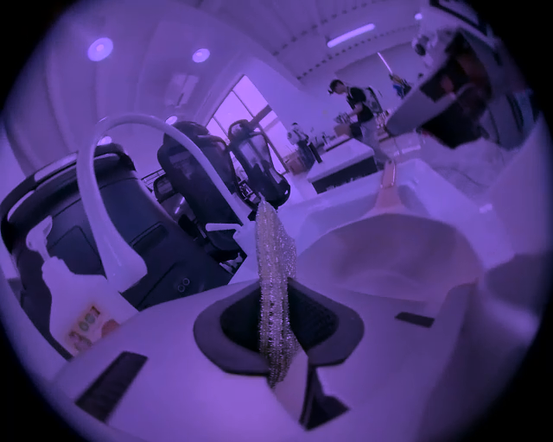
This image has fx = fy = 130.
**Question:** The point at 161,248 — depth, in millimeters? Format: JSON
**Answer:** {"answer_mm": 295}

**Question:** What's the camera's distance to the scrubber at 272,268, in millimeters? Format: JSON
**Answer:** {"answer_mm": 89}

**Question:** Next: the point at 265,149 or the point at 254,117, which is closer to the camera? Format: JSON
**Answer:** {"answer": "point at 265,149"}

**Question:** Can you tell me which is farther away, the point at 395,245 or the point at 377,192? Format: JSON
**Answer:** {"answer": "point at 377,192"}

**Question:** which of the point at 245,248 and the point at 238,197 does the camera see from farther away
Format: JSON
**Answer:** {"answer": "point at 238,197"}

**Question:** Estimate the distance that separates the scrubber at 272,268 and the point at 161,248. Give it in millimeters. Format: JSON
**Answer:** {"answer_mm": 384}

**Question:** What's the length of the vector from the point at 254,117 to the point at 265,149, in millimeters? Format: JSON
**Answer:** {"answer_mm": 4101}

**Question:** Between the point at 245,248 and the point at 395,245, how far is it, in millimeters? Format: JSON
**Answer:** {"answer_mm": 282}

